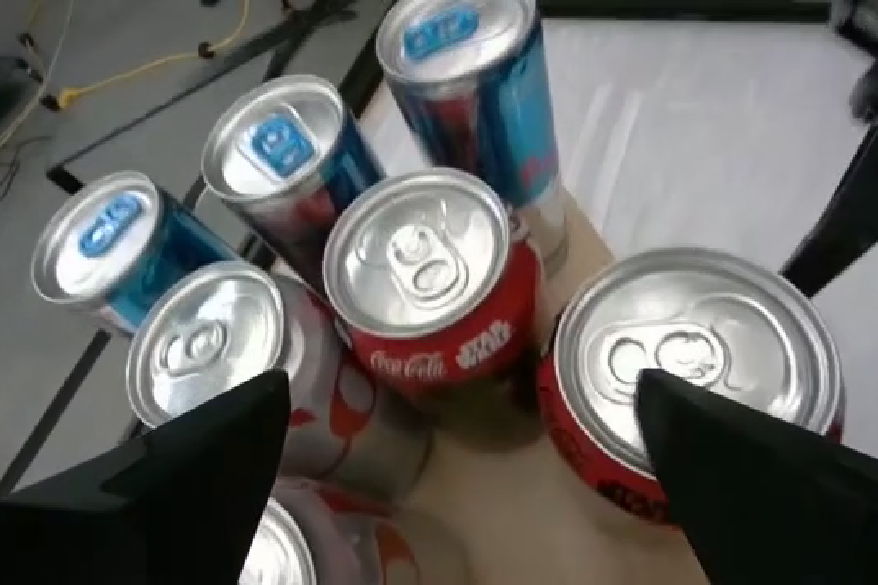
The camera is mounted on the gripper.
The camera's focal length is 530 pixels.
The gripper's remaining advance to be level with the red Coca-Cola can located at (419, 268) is 3.4 centimetres.
